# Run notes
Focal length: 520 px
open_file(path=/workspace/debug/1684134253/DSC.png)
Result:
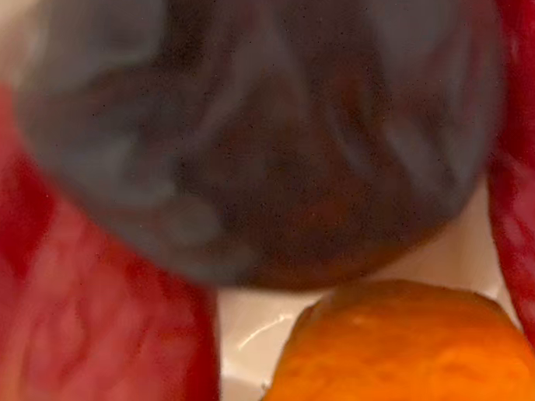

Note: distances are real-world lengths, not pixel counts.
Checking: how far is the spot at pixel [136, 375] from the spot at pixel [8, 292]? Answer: approx. 1.9 centimetres
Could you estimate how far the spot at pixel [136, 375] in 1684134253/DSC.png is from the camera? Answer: approx. 7.8 centimetres
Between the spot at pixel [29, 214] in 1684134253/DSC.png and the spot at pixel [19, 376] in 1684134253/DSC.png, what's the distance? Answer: approx. 1.9 centimetres
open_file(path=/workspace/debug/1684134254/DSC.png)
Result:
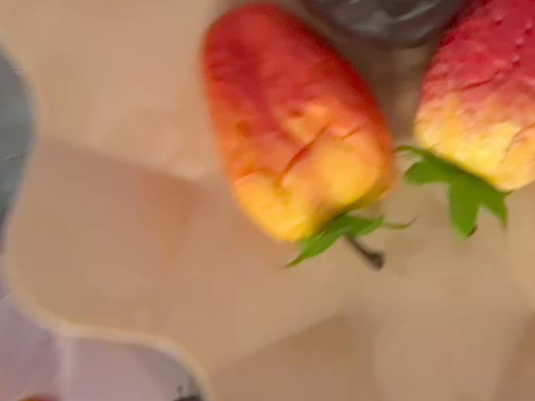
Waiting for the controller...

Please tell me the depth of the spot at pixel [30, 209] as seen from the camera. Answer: approx. 17.6 centimetres
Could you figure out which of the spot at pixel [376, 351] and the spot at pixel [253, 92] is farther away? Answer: the spot at pixel [376, 351]
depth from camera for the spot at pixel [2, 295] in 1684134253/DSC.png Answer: approx. 7.9 centimetres
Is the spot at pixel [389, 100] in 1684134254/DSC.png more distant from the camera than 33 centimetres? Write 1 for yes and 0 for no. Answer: 0
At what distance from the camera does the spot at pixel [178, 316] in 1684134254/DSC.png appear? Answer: approx. 18.6 centimetres
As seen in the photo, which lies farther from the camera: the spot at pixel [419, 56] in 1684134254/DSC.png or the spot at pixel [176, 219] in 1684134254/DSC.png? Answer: the spot at pixel [176, 219] in 1684134254/DSC.png
